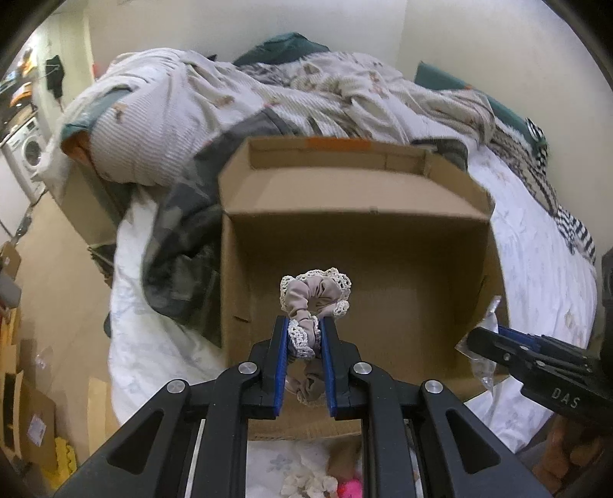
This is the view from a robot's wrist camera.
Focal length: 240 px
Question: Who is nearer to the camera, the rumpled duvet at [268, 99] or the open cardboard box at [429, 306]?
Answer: the open cardboard box

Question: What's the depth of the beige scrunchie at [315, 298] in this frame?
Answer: ~13.0cm

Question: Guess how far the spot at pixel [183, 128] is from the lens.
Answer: ~33.4cm

